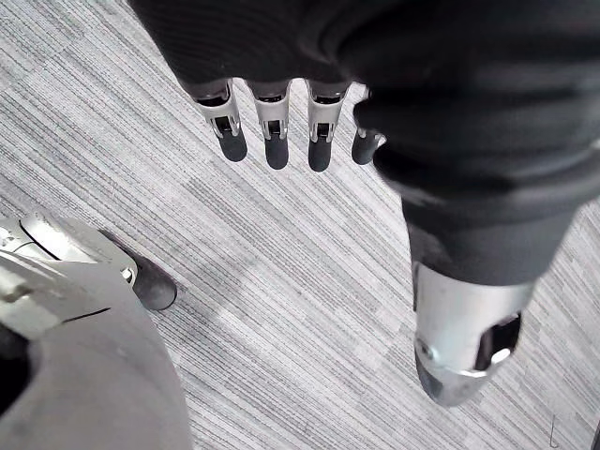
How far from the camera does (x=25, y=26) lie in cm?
47.3

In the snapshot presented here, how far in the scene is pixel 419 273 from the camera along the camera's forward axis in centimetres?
8.6

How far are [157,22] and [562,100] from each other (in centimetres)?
8.8

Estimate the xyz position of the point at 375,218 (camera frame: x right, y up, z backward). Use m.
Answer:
(0.165, 0.034, -0.693)

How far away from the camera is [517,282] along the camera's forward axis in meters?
0.07

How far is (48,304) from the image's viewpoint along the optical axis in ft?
0.49

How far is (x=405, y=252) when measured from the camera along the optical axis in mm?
718

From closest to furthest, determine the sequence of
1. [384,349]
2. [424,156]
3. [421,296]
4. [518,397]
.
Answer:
[424,156], [421,296], [384,349], [518,397]

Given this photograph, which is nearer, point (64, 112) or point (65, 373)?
point (65, 373)

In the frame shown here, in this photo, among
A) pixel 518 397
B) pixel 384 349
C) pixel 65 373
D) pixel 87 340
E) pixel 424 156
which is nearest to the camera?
pixel 424 156

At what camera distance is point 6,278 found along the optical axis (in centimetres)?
14.5

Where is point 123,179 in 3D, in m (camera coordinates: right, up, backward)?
(-0.327, 0.095, -0.504)

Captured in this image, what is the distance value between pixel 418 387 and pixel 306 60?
2.593ft

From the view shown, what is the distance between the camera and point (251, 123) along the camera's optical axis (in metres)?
0.60

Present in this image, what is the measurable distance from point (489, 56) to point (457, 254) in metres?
0.04

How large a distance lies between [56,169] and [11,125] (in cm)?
9.6

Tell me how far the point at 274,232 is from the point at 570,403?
1.12 meters

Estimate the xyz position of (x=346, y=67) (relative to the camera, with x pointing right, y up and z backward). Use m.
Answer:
(0.009, 0.038, -0.066)

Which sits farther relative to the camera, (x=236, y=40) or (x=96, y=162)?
(x=96, y=162)

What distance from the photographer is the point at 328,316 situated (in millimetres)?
620

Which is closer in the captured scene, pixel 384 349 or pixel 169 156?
pixel 169 156

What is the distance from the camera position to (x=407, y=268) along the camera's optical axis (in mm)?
716

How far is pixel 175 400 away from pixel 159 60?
60.2cm
